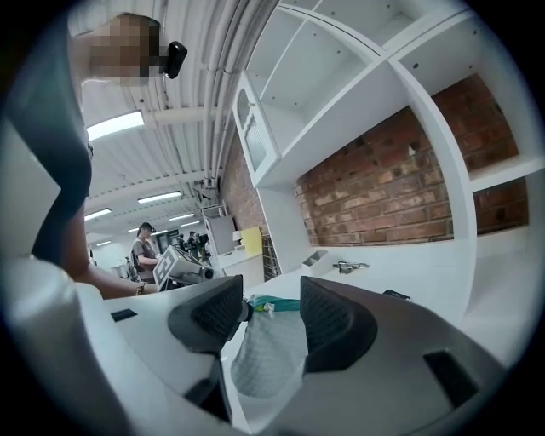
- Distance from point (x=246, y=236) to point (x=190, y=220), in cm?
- Somewhere around 353.1 cm.
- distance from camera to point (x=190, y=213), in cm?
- Its depth is about 394.6 cm.
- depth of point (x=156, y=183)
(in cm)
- It's about 260.8 cm away.
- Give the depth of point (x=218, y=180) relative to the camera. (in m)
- 3.541 m or so.
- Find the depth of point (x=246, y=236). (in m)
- 1.590 m from the camera.
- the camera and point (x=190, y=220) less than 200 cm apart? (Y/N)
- N
